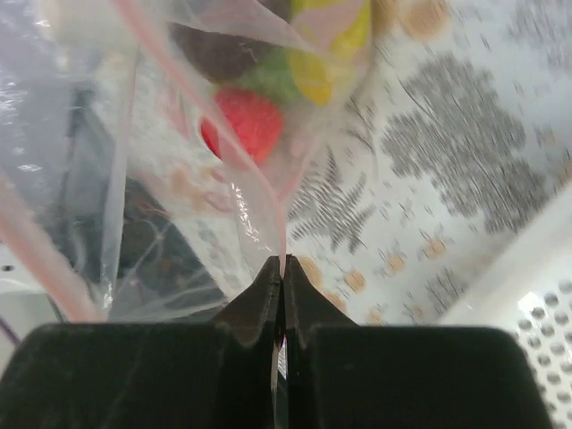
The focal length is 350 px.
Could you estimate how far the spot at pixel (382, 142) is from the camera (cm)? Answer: about 28.0 centimeters
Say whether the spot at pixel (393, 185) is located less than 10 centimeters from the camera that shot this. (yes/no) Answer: no
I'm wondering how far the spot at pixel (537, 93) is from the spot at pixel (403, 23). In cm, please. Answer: about 10.5 centimeters
